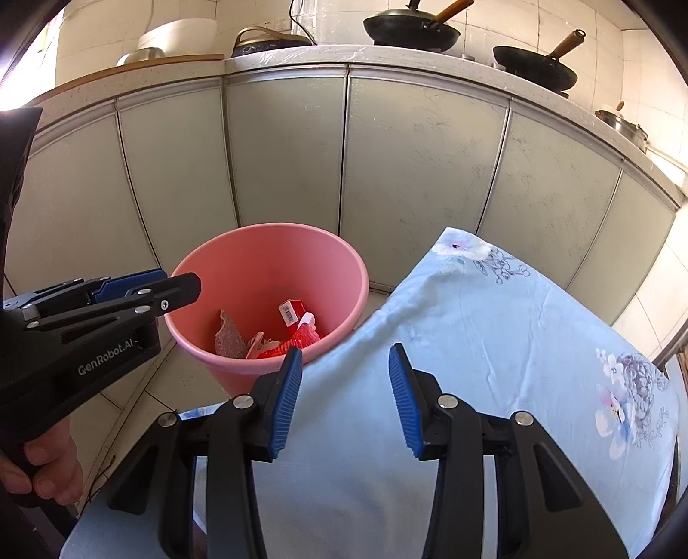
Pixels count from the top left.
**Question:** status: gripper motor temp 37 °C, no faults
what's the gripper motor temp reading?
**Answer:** The gripper motor is at 37 °C.

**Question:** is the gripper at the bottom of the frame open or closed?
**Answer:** It's open, with a clear gap between the two jaws.

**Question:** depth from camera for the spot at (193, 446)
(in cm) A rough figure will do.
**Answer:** 6 centimetres

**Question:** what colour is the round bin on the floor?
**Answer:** Pink

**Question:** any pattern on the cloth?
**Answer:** Yes, it has a flower print on it.

